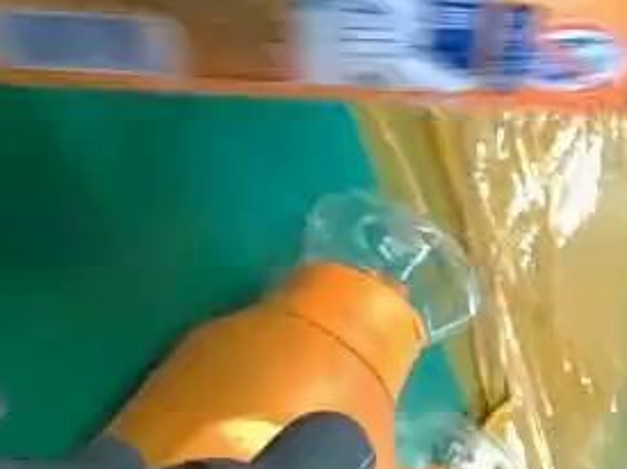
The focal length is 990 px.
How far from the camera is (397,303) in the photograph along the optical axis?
1.053ft

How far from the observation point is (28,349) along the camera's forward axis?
0.851 ft

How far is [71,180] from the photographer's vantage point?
256 millimetres

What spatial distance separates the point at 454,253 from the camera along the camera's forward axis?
33.2 cm

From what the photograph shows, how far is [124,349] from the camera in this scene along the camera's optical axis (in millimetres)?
289

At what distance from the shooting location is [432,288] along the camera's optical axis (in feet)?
1.094

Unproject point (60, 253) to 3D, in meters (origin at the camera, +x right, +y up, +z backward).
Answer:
(-0.069, -0.005, -0.260)

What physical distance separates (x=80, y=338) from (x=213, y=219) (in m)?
0.058

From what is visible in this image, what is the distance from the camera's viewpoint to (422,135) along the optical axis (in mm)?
388

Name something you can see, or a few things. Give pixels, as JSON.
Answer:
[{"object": "held bottle", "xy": [251, 14]}]

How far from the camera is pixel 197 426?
0.269m

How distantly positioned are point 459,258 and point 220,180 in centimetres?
8.4

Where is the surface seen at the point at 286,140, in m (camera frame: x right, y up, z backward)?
(-0.010, 0.031, -0.325)
